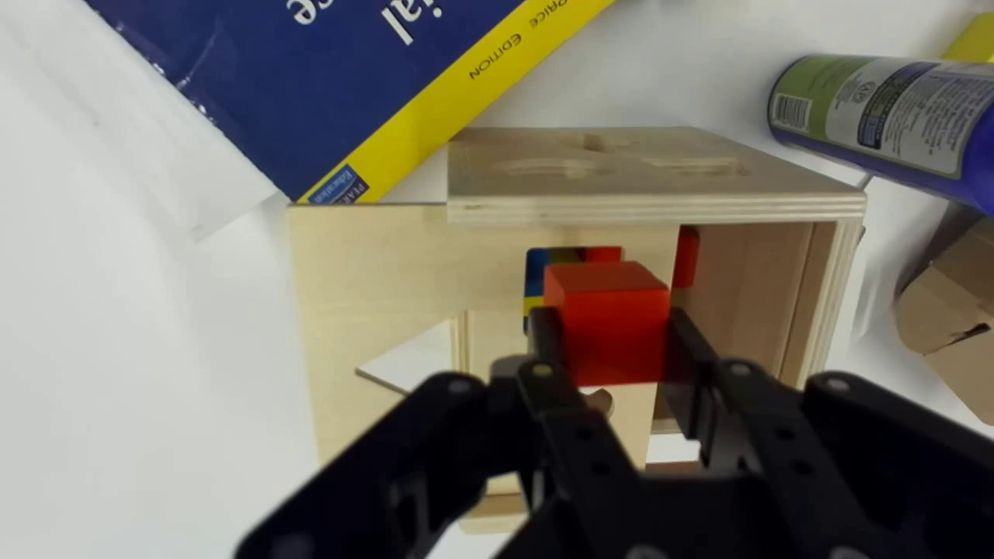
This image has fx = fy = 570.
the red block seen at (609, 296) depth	15.4 centimeters
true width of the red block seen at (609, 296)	2.9 centimeters
